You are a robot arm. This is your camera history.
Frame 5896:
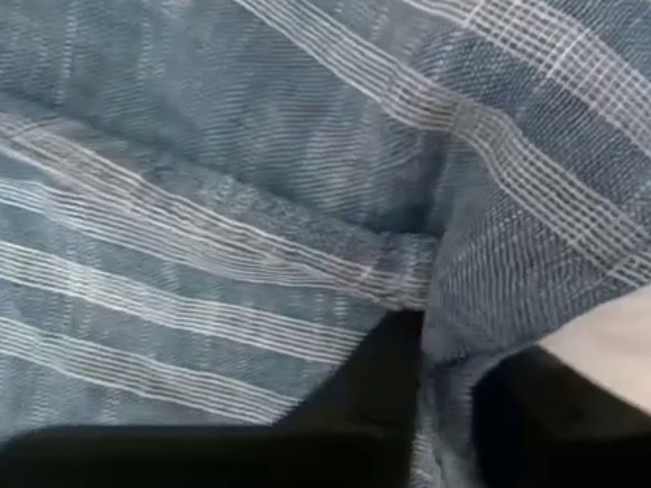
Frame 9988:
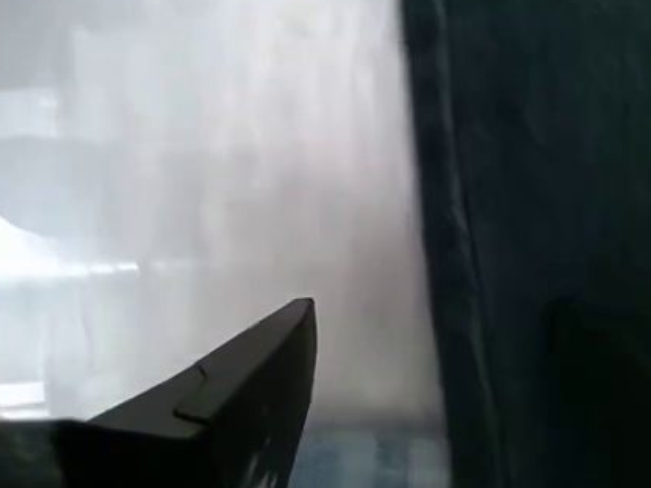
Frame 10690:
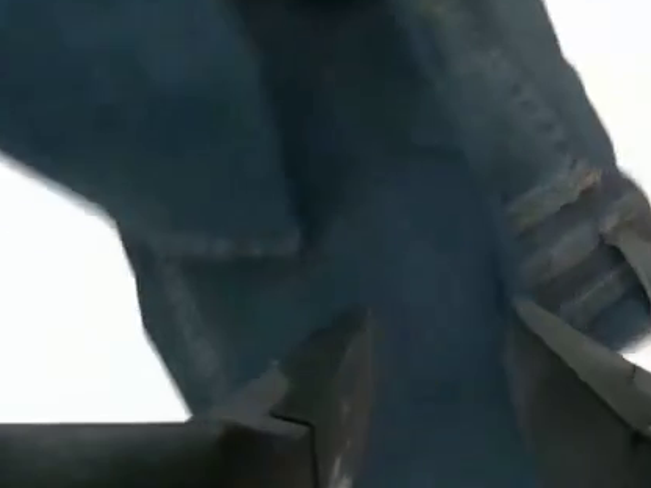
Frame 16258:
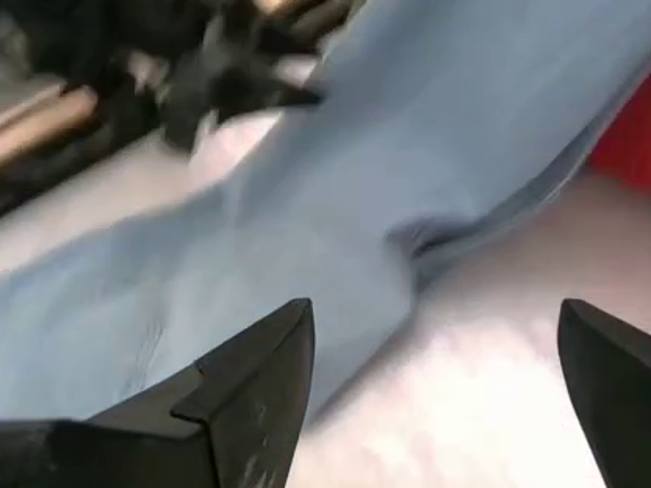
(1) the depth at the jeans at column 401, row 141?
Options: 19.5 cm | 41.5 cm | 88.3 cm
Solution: 41.5 cm
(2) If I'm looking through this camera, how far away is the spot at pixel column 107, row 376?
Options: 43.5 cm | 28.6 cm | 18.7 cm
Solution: 43.5 cm
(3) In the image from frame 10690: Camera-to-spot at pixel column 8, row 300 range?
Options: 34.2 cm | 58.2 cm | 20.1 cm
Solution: 34.2 cm
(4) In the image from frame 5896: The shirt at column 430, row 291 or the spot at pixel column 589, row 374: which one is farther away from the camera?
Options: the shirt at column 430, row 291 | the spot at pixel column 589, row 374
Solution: the shirt at column 430, row 291
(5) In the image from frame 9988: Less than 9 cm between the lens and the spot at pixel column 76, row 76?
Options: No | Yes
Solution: No
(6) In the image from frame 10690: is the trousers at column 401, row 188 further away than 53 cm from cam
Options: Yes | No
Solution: No
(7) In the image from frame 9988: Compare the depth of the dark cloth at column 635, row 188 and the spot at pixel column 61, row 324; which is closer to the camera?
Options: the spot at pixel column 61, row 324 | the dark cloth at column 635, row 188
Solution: the dark cloth at column 635, row 188
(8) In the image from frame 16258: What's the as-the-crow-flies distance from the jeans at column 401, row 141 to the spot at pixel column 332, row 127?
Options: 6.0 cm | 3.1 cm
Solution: 6.0 cm
